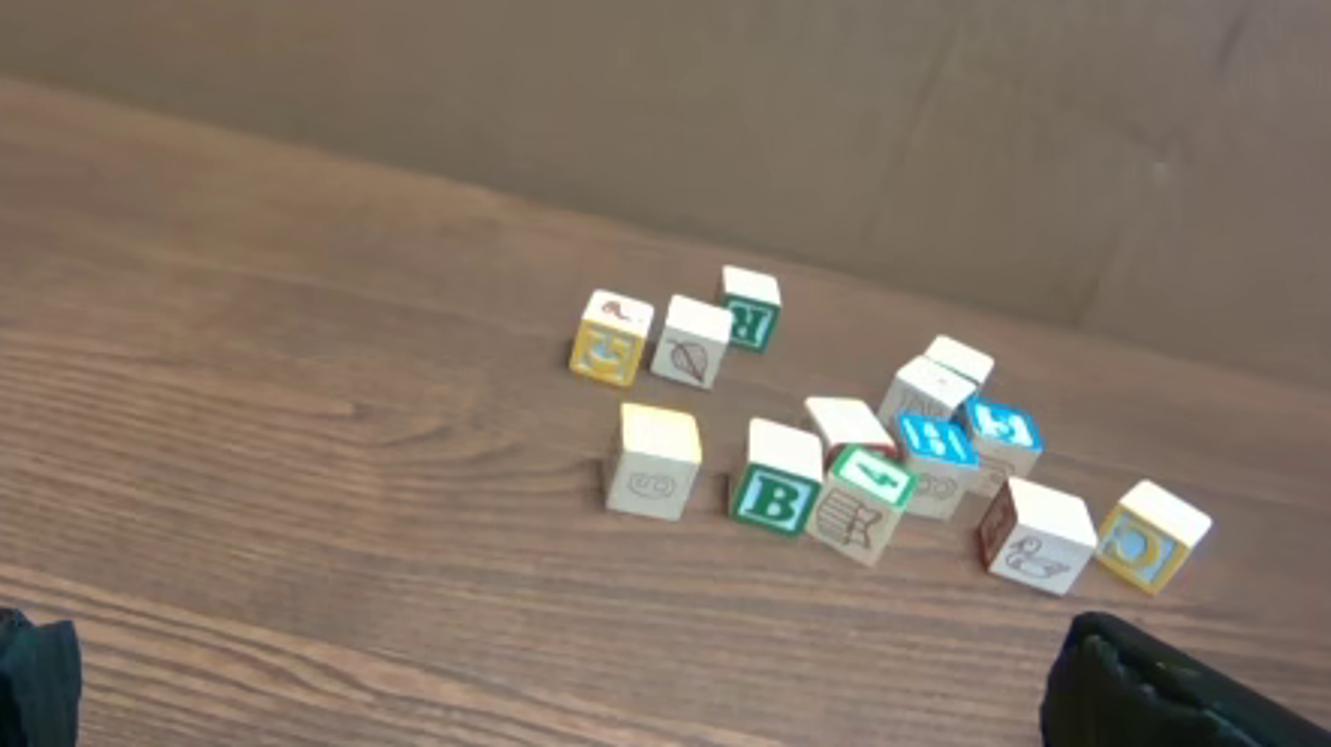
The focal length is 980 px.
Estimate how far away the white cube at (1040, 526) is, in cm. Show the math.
Physical size ≈ 4.0 cm
Edge pixels: (1022, 583), (1053, 489)
Apparent size = √((1053 − 1022)² + (583 − 489)²) = 99 px
Distance from the camera = focal length × physical size / apparent size = 980 × 4.0 / 99 = 39.6 cm
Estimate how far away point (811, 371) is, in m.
0.51
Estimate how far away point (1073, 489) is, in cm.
46.1
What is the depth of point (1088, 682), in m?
0.08
